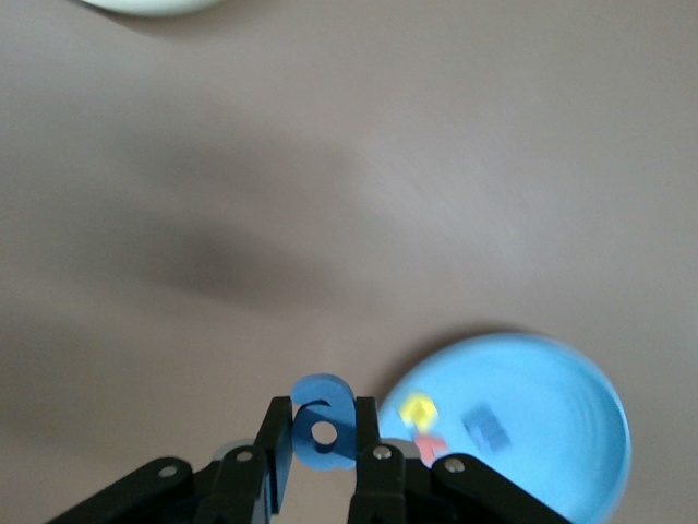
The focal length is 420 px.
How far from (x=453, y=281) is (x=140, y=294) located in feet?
0.739

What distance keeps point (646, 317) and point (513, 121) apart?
18.3 centimetres

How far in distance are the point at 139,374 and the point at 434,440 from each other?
9.02 inches

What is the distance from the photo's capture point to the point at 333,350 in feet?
1.030

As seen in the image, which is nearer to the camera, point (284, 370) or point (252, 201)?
point (252, 201)

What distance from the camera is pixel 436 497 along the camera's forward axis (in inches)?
4.14

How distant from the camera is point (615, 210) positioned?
0.995 feet

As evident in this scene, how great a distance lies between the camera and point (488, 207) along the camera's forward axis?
29.9 cm

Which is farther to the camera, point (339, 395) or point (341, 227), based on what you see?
point (341, 227)

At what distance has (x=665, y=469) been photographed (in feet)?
1.141

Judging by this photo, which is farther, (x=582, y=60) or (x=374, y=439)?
(x=582, y=60)

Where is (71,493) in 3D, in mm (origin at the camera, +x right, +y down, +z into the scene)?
(-220, 181, 328)

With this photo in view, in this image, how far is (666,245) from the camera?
310mm

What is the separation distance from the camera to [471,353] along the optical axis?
31.5 cm

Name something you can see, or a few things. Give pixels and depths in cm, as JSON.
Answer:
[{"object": "yellow letter", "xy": [417, 412], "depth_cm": 31.6}, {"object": "blue letter", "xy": [485, 428], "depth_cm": 32.3}, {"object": "sky blue plate", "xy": [556, 438], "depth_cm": 33.2}, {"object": "red letter", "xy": [432, 448], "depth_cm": 32.6}]

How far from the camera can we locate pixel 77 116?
27.5cm

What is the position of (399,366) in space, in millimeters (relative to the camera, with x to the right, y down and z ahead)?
(36, 77, 318)

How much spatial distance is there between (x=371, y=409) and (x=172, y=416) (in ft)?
0.765
